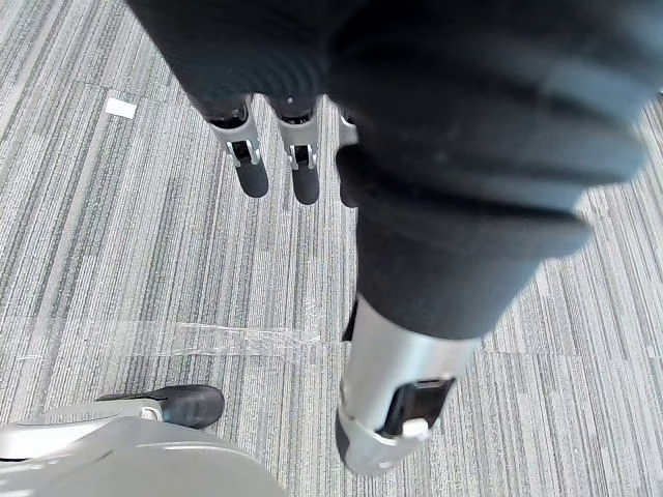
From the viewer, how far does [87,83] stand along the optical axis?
24.13 inches

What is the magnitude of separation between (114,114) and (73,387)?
19.47 inches

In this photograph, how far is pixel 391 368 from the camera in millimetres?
75

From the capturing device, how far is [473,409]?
2.225 feet

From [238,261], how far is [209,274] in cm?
5.7

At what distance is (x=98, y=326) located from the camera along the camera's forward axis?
1.657ft

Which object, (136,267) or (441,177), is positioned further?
(136,267)

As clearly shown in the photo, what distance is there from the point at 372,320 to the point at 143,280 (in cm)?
58.6

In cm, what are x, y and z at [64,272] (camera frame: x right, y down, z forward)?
(-44.9, 2.3, 51.2)

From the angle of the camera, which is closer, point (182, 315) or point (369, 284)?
point (369, 284)

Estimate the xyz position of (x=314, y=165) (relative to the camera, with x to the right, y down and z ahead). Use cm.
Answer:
(-1.5, -5.1, 17.4)

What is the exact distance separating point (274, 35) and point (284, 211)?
0.63 m

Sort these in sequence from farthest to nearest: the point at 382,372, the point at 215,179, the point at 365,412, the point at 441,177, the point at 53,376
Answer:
1. the point at 215,179
2. the point at 53,376
3. the point at 365,412
4. the point at 382,372
5. the point at 441,177

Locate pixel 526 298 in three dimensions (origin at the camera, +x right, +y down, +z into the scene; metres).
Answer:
(0.494, 0.108, 0.849)

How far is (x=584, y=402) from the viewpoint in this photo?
812mm

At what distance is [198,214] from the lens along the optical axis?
60.6 cm

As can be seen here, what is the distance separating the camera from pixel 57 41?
616 millimetres

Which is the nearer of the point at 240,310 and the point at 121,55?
the point at 240,310

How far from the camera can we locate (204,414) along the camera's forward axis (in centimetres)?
49.2

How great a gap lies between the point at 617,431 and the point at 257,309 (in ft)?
3.21

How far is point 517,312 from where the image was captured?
0.82 metres

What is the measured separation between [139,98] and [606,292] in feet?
4.50

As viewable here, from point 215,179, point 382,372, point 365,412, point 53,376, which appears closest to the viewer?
point 382,372
